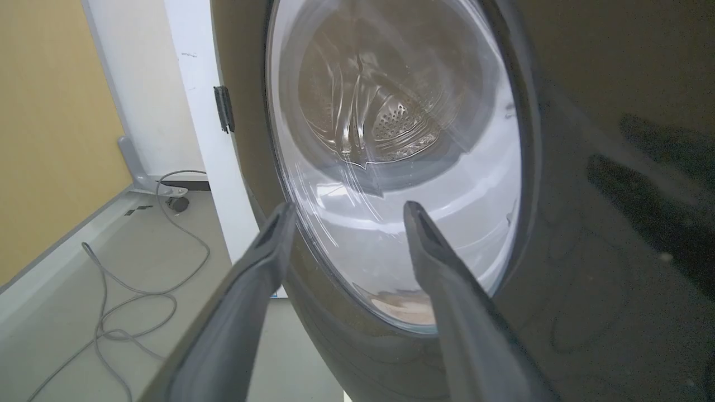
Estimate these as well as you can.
Who is nearer to the camera, the spot at pixel <71, 58> or the spot at pixel <128, 135>? spot at pixel <71, 58>
Who is nearer to the camera, the floor near <168, 240> or the spot at pixel <181, 312>? spot at pixel <181, 312>
Who is nearer to the camera, the spot at pixel <127, 55> or the spot at pixel <182, 190>? spot at pixel <127, 55>
Who is nearer to the camera, the spot at pixel <123, 318> or the spot at pixel <243, 238>? spot at pixel <243, 238>
Between the floor near <168, 240> and the spot at pixel <182, 190>, how far is it? (in centimeters) Just the number. 22.9
What is the Euclidean distance between the spot at pixel <243, 238> and the spot at pixel <181, 312>? (in centimeters) Just the number. 29.0
Estimate how far the spot at pixel <127, 55> lies from the spot at pixel <123, 318> in the physical scene. (in centimeters) Just the number. 76.1
